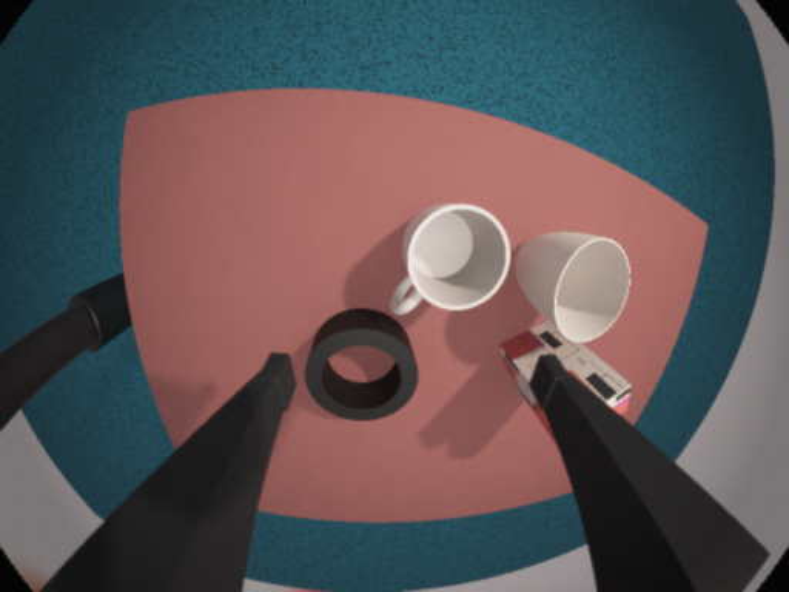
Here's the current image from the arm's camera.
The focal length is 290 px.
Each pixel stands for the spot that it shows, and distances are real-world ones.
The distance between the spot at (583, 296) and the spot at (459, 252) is 14.3 cm.
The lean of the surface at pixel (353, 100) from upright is 89°.
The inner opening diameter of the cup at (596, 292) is 9.0 cm.
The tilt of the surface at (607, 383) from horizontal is 90°.
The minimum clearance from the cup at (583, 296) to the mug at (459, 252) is 3.4 cm.
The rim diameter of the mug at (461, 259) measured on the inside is 7.4 cm.
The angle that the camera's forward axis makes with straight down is 20°.
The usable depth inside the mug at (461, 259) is 6.5 cm.
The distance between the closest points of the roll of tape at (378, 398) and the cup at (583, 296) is 12.2 cm.
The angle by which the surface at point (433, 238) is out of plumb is 90°.
